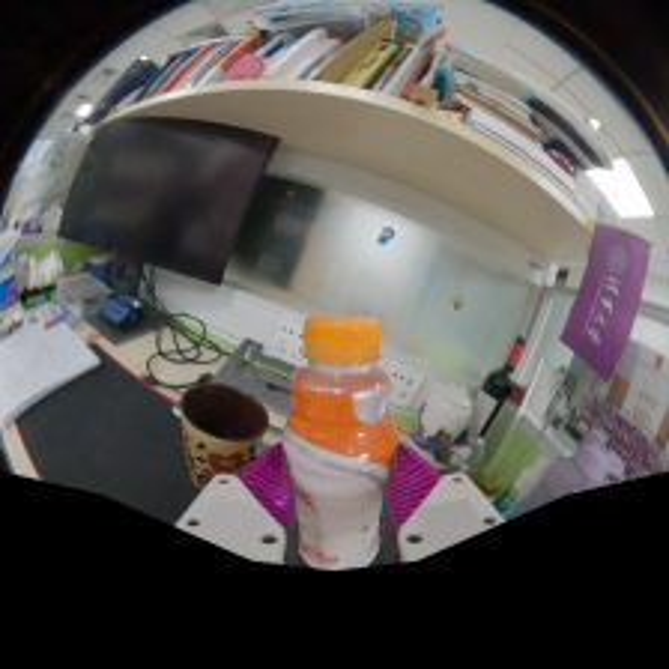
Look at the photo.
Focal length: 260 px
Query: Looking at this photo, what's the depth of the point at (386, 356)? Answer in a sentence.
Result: It's about 52.8 centimetres away.
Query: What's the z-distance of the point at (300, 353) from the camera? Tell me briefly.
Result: Depth: 52.1 centimetres.
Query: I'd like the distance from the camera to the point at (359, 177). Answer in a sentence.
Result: It's about 45.5 centimetres away.
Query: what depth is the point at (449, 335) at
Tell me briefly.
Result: 53.0 centimetres.
